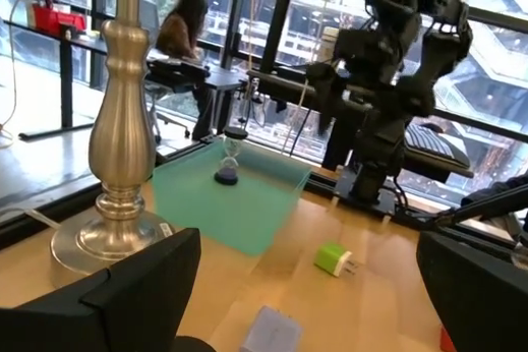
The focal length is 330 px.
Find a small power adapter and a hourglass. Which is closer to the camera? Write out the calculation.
Small power adapter: pixel (268, 349), depth ~ 28.7 cm
Hourglass: pixel (236, 133), depth ~ 59.9 cm
Depths: 28.7 < 59.9
Closer: small power adapter
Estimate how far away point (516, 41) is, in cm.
273.3
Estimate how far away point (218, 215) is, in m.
0.52
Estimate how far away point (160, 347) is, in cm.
8.2
